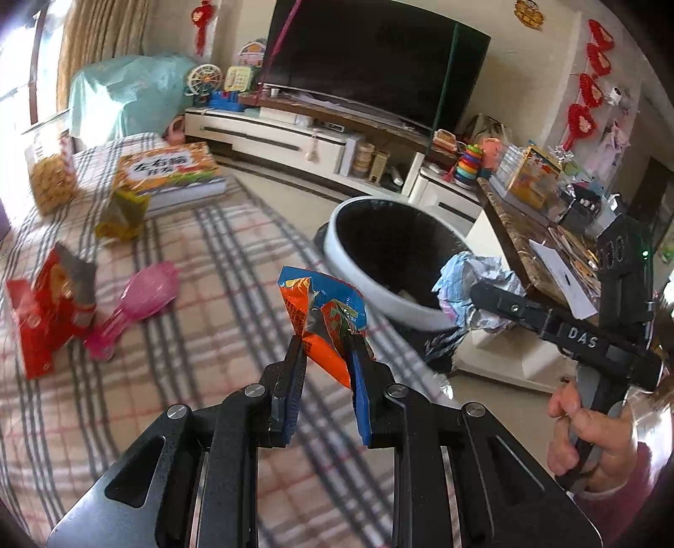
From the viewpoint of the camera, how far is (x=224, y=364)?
17.0 centimetres

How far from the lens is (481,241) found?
87.1cm

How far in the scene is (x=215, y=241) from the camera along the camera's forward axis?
241 millimetres

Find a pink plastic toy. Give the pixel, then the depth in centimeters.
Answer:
(135, 304), 16.4 centimeters

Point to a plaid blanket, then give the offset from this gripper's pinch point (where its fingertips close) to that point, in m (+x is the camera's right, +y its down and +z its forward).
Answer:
(219,269), offset (-0.093, -0.041, 0.088)

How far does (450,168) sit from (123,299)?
140.4 centimetres

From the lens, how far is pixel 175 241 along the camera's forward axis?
0.228 m

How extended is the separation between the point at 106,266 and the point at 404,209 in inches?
14.88

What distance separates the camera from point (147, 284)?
0.176 meters

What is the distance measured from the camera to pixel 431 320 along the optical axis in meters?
0.218

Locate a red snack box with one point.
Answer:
(46,312)

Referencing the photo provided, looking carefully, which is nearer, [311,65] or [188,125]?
[311,65]

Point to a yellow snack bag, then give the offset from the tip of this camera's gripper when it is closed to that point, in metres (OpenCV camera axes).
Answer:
(122, 210), offset (-0.198, -0.100, 0.062)

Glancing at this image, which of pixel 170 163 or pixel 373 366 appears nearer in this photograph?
pixel 373 366

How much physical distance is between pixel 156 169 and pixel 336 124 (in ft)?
3.780

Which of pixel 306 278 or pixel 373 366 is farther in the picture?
pixel 306 278

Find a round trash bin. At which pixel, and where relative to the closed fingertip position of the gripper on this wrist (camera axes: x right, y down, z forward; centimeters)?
(389, 261), offset (10.3, -5.9, 27.3)

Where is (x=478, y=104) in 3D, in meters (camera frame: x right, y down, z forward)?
(0.897, -1.010, 1.068)

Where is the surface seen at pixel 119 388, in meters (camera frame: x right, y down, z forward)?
(-0.148, 0.080, 0.131)

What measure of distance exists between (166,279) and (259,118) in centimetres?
144.1

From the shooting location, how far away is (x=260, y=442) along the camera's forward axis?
6.6 centimetres

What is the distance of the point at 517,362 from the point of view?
70.0 centimetres
